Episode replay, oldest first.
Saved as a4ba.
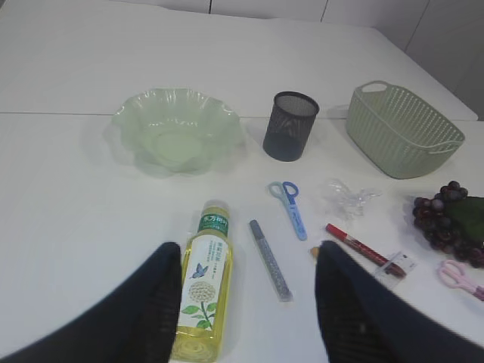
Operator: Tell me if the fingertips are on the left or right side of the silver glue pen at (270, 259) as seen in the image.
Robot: Left.
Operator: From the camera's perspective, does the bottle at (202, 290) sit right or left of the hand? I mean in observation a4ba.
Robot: Left.
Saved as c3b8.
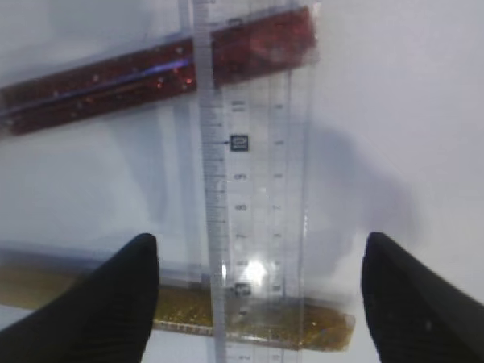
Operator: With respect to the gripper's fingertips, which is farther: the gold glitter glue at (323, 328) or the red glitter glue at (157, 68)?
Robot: The red glitter glue.
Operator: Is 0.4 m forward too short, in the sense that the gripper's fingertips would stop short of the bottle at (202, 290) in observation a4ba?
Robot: No.
